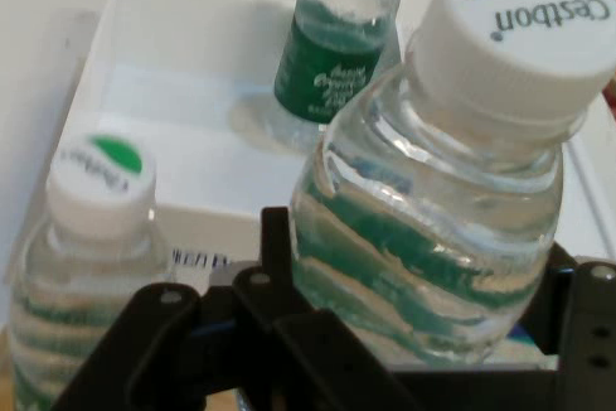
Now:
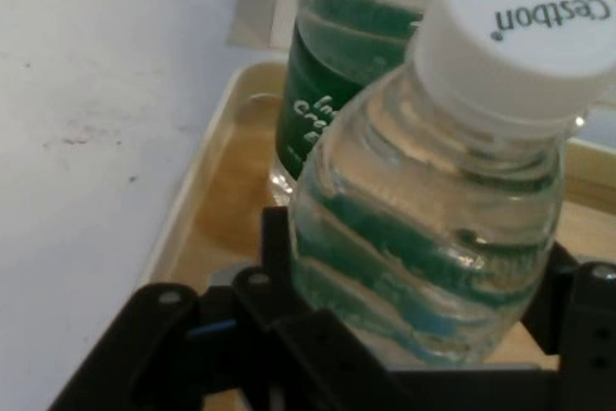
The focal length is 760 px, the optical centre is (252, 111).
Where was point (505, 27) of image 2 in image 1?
moved
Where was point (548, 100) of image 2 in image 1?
moved
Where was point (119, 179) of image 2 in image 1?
out of view
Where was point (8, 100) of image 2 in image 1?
out of view
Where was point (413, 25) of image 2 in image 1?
hidden
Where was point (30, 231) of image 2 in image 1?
out of view
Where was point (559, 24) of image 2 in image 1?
moved
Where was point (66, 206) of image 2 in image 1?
out of view
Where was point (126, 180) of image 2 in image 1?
out of view
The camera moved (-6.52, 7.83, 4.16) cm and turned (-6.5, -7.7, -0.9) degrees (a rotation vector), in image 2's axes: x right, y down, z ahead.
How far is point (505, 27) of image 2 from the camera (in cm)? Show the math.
Same point in image 1: it moved, so can't triangulate
Estimated depth ≈ 12.1 cm
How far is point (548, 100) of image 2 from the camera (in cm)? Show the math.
Same point in image 1: it moved, so can't triangulate
Estimated depth ≈ 12.0 cm
